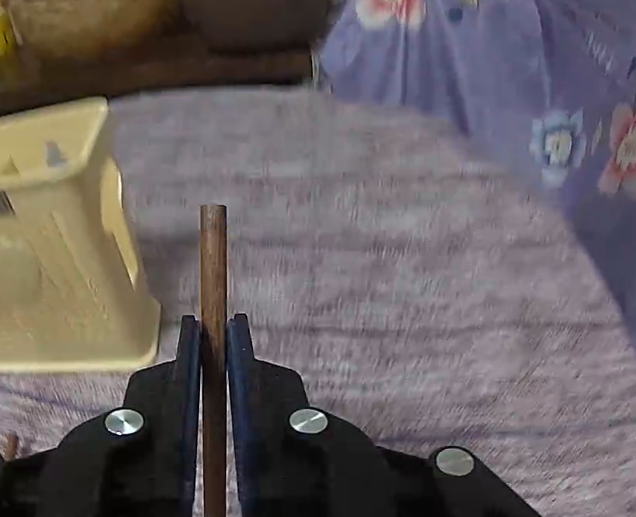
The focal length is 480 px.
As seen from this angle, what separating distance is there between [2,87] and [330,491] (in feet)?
3.08

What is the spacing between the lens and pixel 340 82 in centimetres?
71.5

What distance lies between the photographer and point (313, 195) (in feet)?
1.36

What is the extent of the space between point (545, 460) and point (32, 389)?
324 millimetres

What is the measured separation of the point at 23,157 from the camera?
0.772ft

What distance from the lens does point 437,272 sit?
0.35 metres

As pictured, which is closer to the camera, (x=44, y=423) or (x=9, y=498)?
(x=9, y=498)

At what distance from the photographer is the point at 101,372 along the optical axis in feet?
0.93

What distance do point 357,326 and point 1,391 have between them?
0.25 metres

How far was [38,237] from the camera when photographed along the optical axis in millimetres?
200

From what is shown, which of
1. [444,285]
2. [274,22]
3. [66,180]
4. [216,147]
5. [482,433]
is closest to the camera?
[66,180]

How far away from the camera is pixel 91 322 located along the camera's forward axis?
0.25m

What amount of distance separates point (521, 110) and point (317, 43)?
38.2 cm

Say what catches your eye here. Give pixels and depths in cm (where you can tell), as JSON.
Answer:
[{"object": "flowered purple cloth", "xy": [635, 144]}, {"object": "holder", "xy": [26, 251], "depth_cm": 20.5}]

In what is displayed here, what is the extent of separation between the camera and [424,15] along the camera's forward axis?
0.65 metres

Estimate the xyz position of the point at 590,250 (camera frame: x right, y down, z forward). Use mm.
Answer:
(422, 0, 642)

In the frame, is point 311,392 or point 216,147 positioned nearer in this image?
point 311,392

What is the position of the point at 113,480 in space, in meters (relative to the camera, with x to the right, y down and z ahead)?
(-0.029, 0.035, 0.062)
